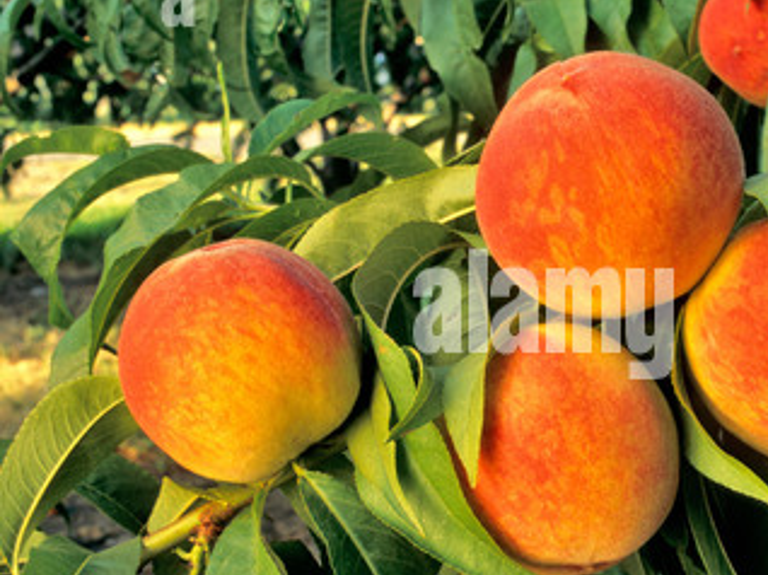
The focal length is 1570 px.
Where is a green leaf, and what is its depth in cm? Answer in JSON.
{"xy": [431, 489], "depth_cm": 43.5}
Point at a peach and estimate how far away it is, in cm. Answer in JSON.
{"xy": [609, 184], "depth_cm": 43.0}
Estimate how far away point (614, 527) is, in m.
0.441
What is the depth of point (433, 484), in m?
0.429
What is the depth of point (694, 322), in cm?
45.3
